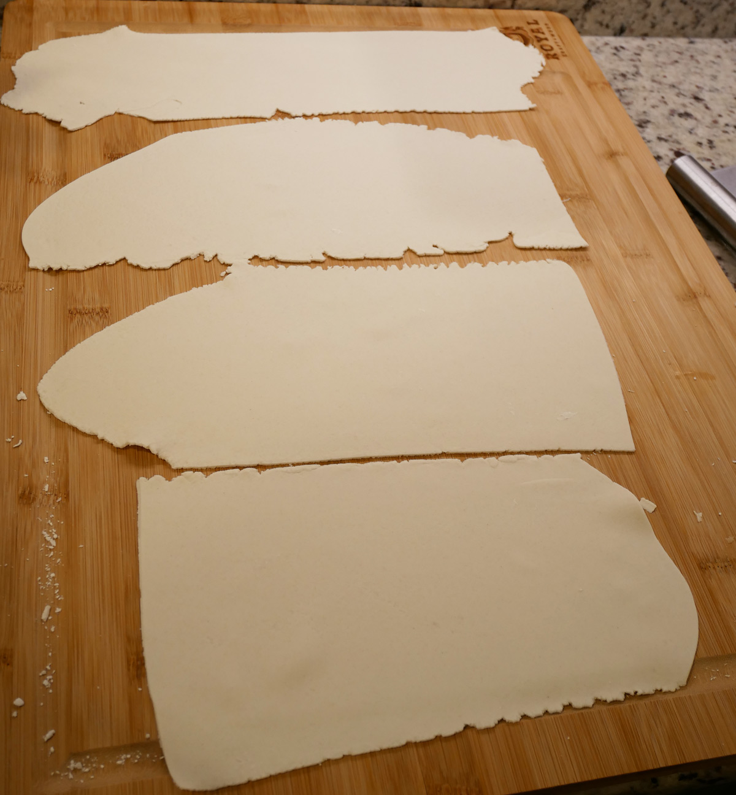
length of the dough scrap at pixel (352, 368): 10.4 in
depth reading for the dough scrap at pixel (352, 368): 18.6 in
